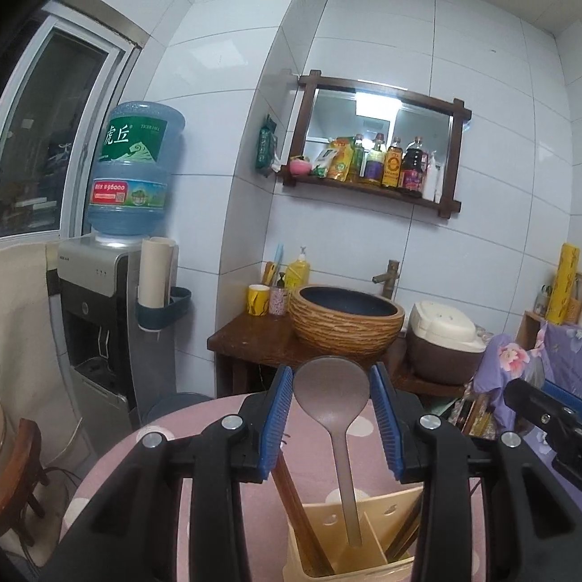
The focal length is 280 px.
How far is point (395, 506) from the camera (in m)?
0.201
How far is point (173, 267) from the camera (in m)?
0.768
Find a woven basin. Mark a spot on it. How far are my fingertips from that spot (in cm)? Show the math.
Where the fingertips would meet: pixel (331, 372), depth ≈ 13.1 cm
Woven basin: pixel (340, 320), depth ≈ 74.9 cm
Ahead = object depth − fingertip depth = 74.9 − 13.1 = 61.8 cm
Right of the fingertips ≈ 2.3 cm
Down from the fingertips ≈ 1.9 cm
Distance = √(ahead² + right² + down²) = √(61.8² + 2.3² + 1.9²) = 61.9 cm
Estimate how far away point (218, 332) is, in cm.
81.4
